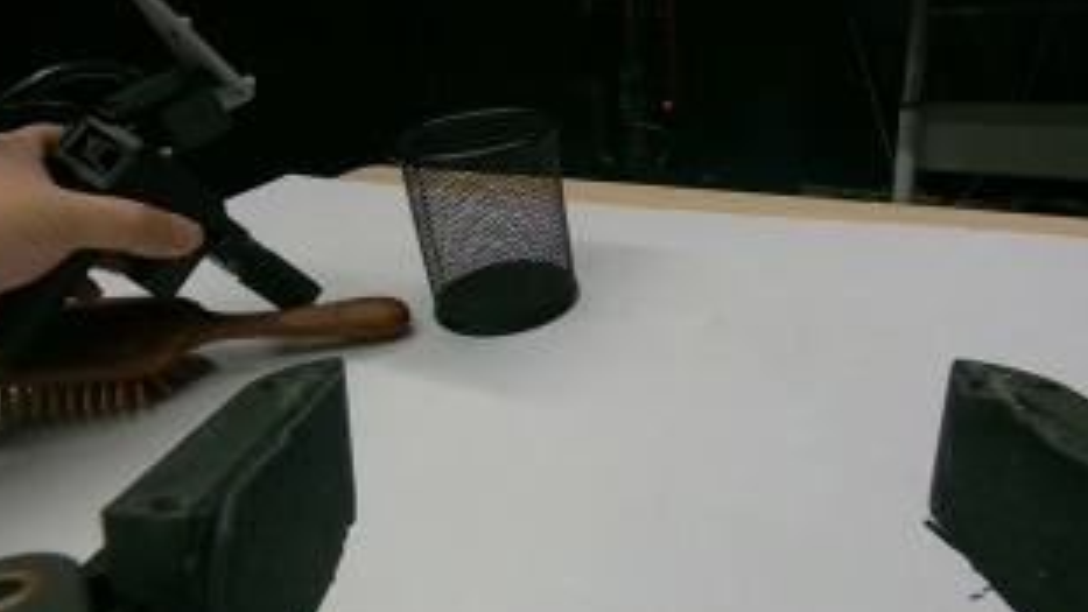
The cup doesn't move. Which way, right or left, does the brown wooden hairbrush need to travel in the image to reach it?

Right

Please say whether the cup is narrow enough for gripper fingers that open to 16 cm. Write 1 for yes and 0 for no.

1

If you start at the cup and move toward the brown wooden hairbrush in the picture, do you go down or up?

Down

